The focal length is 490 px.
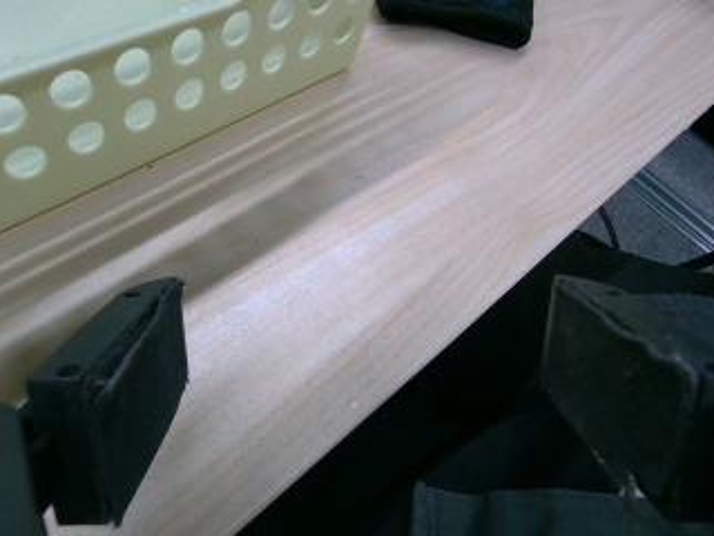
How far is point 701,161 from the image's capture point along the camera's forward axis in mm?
1317

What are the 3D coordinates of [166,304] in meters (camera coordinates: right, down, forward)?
(-0.034, 0.007, 0.084)

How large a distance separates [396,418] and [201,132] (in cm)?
17.6

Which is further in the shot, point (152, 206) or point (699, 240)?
point (699, 240)

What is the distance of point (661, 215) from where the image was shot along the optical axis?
3.897ft

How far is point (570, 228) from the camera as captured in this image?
17.2 cm

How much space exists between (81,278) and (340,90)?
110 millimetres

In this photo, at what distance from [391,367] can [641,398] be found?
6.8cm

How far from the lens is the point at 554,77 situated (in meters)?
0.214

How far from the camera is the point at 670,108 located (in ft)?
0.733

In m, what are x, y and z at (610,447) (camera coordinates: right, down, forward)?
(0.040, 0.029, 0.080)

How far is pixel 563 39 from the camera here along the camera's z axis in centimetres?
23.1

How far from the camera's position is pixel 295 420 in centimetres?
11.9

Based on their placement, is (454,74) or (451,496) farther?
(451,496)

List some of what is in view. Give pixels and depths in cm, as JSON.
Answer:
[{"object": "basket", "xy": [79, 123], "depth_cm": 11.4}]

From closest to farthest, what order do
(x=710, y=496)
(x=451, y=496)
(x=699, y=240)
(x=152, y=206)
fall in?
(x=710, y=496)
(x=152, y=206)
(x=451, y=496)
(x=699, y=240)

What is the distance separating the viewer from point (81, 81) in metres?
0.106

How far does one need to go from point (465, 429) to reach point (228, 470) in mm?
175
